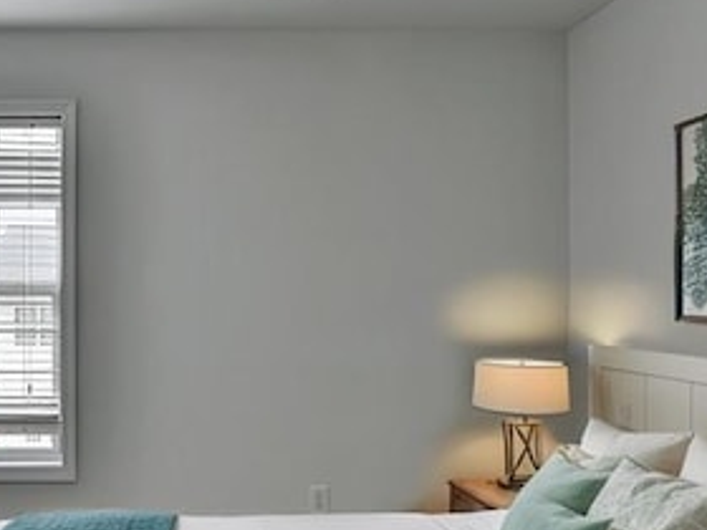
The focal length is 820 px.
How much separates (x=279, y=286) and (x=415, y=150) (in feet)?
3.05

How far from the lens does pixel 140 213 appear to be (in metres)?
3.81

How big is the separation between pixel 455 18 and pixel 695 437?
2.13 metres

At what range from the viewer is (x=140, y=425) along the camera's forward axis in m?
3.78

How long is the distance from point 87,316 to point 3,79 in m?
1.20

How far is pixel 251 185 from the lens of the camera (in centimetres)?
393

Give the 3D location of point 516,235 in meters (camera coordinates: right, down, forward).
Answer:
(0.75, -0.13, 4.17)

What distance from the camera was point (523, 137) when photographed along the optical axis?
165 inches

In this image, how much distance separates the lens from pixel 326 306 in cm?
398

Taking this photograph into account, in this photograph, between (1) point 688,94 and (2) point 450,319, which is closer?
(1) point 688,94

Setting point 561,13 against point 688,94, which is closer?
point 688,94

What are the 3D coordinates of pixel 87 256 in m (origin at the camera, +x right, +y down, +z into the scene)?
(-1.27, -0.04, 3.76)

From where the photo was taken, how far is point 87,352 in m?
3.74

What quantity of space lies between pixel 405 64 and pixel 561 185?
96 cm

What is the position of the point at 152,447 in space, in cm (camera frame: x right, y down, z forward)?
(-96, 88, 379)

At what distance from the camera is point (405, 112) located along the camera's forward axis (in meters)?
4.08

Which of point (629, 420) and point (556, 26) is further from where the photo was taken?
point (556, 26)

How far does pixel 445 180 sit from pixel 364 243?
1.62ft

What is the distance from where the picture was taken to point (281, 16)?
3.76 meters

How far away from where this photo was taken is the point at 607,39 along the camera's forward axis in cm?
387

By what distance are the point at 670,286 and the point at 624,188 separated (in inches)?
21.3
